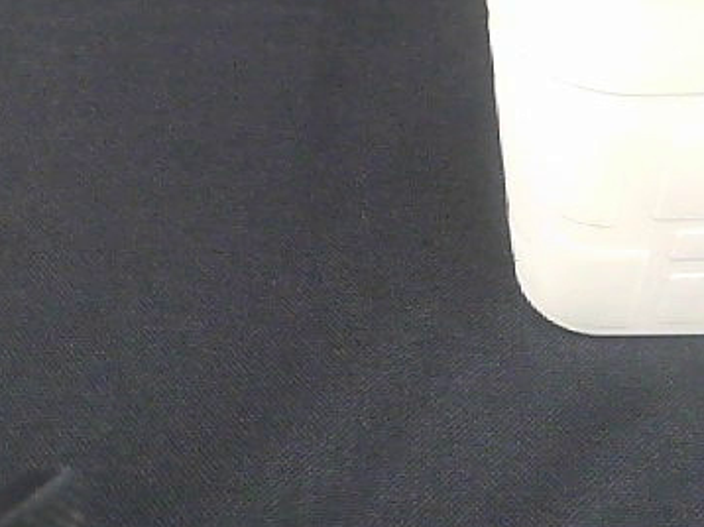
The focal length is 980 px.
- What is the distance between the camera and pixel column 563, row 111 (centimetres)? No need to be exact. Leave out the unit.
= 26
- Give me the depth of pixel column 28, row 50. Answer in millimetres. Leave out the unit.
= 500
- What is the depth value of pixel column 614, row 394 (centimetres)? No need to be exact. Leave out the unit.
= 36
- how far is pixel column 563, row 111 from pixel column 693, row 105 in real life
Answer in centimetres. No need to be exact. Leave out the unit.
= 3
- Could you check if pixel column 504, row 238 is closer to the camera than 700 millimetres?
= yes
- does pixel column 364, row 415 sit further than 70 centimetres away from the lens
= no
